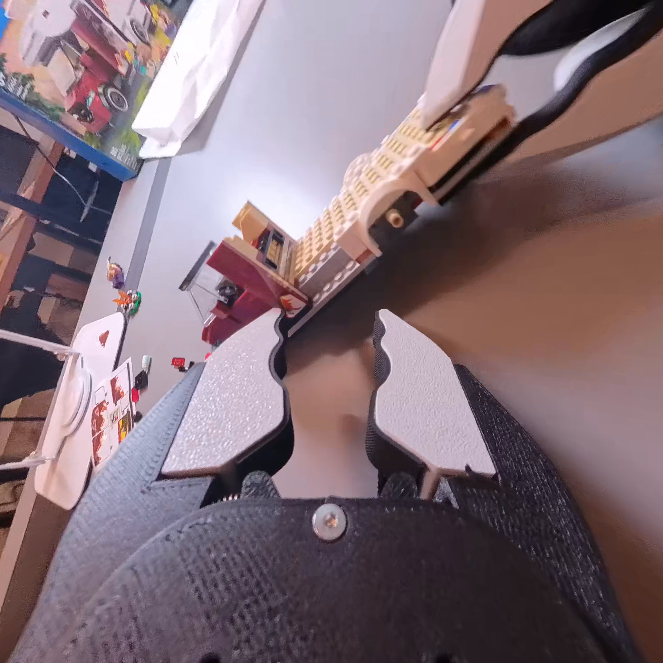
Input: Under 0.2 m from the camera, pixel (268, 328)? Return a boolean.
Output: True
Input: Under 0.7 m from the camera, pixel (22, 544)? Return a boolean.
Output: True
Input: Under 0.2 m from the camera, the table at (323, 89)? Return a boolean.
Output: False
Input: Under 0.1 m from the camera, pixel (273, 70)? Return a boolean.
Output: False
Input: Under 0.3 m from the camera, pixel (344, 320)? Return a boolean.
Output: True
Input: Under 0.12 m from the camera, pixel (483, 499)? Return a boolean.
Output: True
